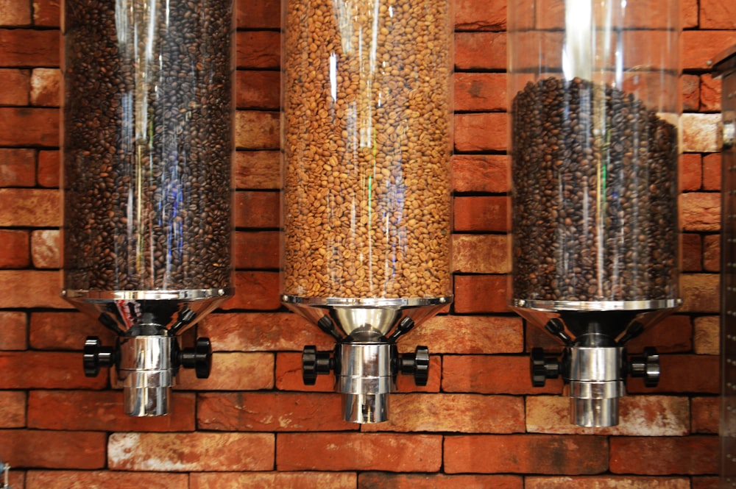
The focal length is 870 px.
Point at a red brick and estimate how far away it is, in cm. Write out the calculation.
Location: (525, 454)
Edges: (444, 454), (606, 455)
Size in the image = sqrt((606 - 444)^2 + (455 - 454)^2) = 162 px
Real size: about 21.5 cm
Depth = focal length * real size / size in the image = 870 * 21.5 / 162 = 115.5 cm
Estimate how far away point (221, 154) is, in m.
1.038
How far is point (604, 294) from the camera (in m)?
0.961
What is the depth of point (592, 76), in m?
0.988
